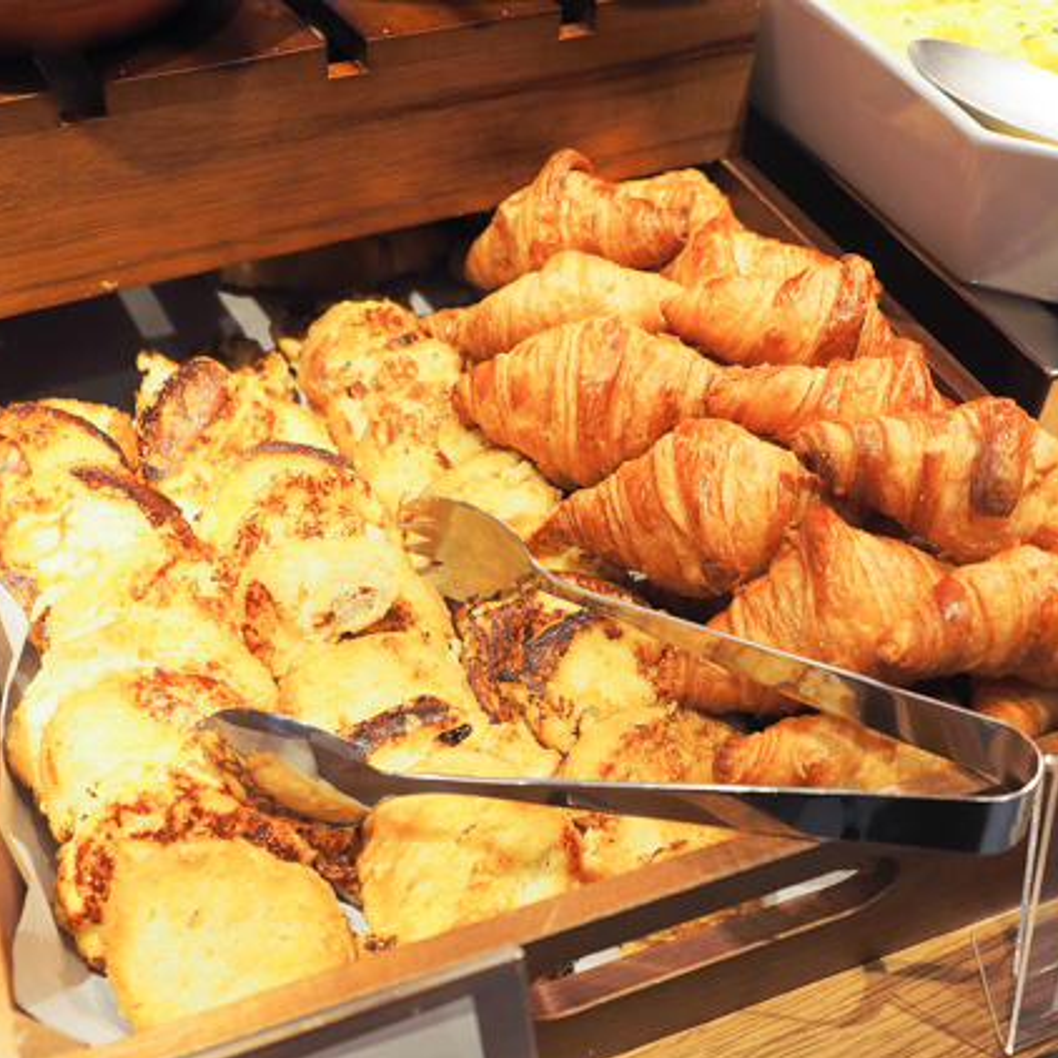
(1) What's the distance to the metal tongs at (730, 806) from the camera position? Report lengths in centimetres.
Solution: About 45.0 centimetres.
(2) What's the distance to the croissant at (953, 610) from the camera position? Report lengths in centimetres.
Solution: About 48.0 centimetres.
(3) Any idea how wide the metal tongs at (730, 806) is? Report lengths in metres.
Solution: About 0.050 metres.
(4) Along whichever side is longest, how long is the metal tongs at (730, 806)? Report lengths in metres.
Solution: About 0.209 metres.
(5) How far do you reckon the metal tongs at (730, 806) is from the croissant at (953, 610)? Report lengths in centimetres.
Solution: About 8.3 centimetres.
